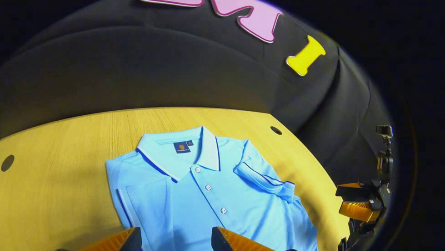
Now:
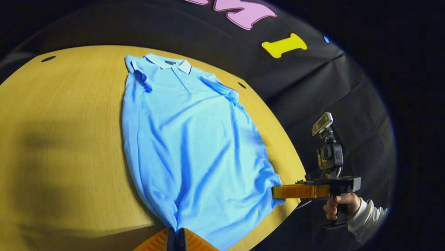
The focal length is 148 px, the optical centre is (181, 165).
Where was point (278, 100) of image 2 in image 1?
[312, 130]
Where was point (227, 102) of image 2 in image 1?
[284, 207]
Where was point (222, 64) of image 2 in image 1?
[245, 105]
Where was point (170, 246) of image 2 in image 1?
on the gripper
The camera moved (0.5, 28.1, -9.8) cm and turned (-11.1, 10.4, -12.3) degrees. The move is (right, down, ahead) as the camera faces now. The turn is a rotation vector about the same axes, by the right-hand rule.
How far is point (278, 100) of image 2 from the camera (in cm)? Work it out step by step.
Same point in image 1: (312, 130)
Lens distortion: too large to triangulate
Estimated depth ≈ 67.5 cm
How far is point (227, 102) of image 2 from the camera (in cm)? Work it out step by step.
Same point in image 1: (284, 207)
Lens distortion: too large to triangulate
Estimated depth ≈ 36.8 cm
